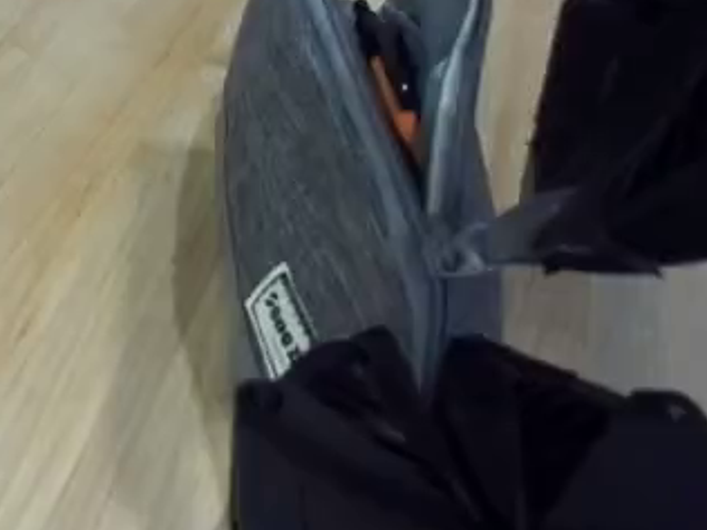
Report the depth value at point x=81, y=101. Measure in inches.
13.5
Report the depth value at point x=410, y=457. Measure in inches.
6.0
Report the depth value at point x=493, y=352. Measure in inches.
7.4
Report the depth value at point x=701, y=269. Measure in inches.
13.9
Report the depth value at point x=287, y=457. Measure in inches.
5.7
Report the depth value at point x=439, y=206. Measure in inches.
7.8
